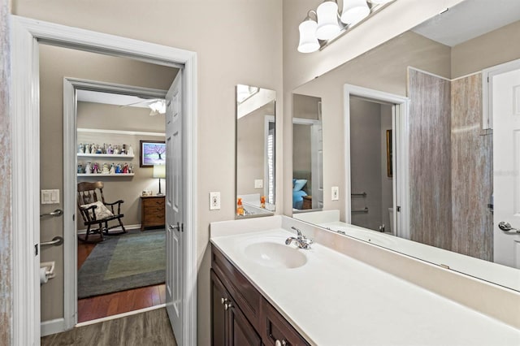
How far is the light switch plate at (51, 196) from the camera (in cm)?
201.6
